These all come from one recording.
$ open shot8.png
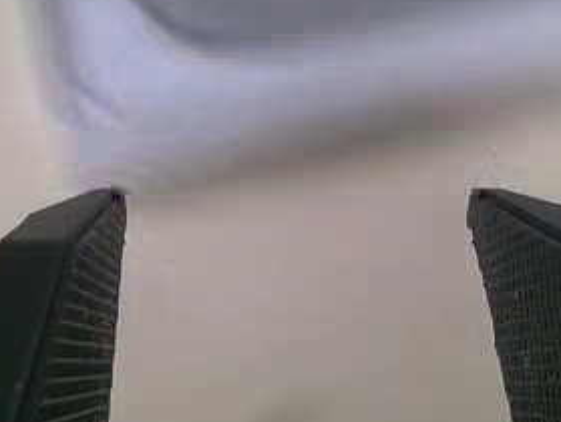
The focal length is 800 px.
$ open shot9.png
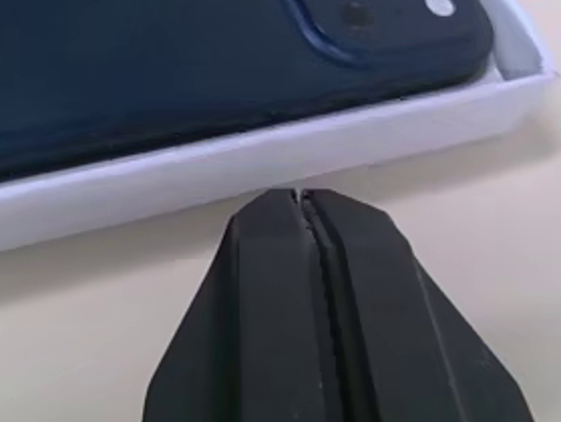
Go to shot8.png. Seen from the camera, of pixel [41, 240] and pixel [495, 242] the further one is pixel [495, 242].
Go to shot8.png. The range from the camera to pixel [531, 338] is 3.4 inches.
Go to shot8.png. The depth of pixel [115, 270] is 3.6 inches.
